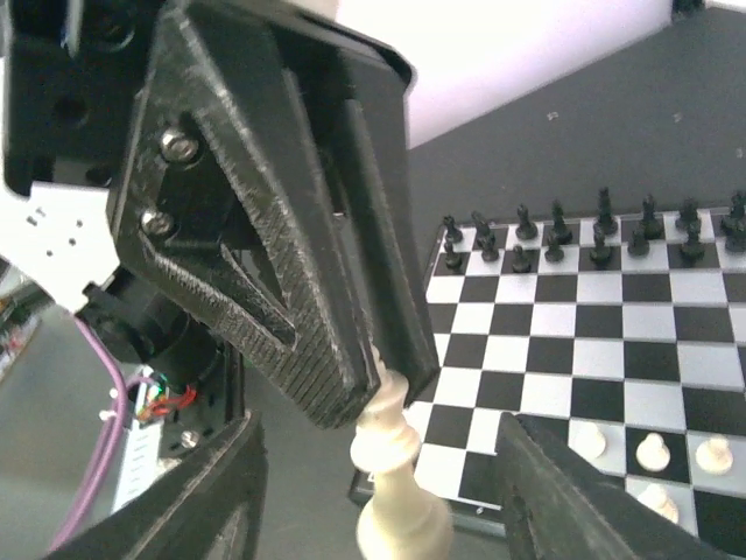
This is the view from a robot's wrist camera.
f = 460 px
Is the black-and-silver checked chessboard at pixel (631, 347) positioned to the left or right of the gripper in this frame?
Right.

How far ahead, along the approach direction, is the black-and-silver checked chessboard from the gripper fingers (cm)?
19.1 cm from the fingertips.

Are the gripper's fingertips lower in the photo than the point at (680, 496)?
No.

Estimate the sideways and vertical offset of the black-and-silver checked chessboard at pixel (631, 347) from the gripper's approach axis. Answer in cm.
Move 17.4 cm right and 10.5 cm down.

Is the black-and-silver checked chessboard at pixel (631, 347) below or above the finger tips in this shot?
In the shot, the black-and-silver checked chessboard at pixel (631, 347) is above the finger tips.

